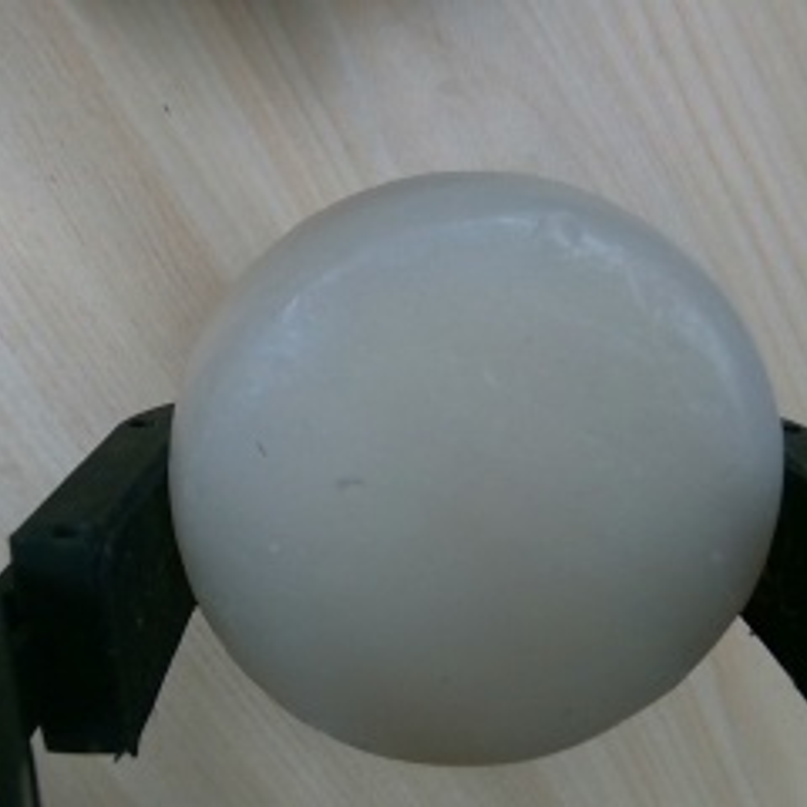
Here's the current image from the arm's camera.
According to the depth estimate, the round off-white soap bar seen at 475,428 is 2.8 inches from the camera.
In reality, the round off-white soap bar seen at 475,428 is 2.5 inches wide.
